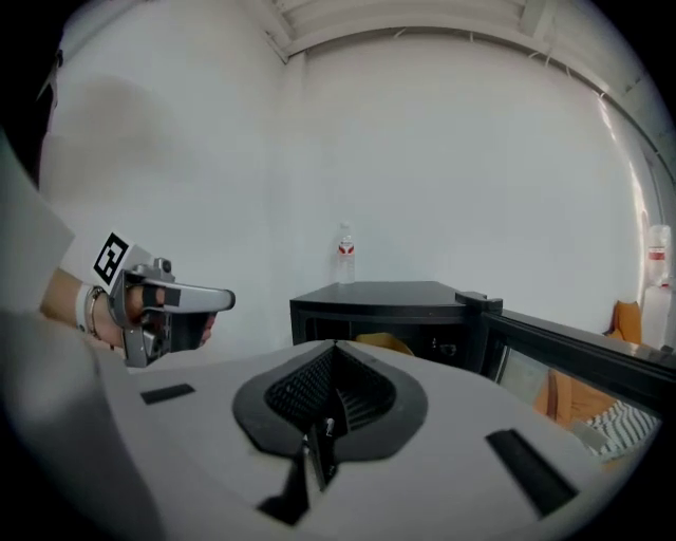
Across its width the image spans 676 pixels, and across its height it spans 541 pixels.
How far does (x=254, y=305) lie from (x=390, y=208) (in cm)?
67.4

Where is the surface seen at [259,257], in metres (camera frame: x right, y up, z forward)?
(-0.345, 0.041, 0.646)

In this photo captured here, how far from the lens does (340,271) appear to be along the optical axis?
22.78 inches

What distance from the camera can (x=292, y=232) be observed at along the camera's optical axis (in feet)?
2.190

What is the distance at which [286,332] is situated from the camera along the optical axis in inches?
26.10

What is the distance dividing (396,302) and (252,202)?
673 mm

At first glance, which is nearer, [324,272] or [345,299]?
[345,299]

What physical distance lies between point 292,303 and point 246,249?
406 mm

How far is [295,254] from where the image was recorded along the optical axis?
2.172ft

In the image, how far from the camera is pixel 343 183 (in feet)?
2.070

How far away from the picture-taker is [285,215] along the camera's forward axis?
68.2cm

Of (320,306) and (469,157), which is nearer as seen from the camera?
(320,306)

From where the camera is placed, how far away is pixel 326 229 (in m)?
0.662

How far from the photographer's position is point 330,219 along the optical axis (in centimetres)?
65.6

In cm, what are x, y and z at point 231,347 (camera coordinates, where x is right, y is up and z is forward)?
(-39.3, -29.5, 48.5)

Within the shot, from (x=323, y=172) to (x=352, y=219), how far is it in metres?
0.261

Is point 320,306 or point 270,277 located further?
point 270,277
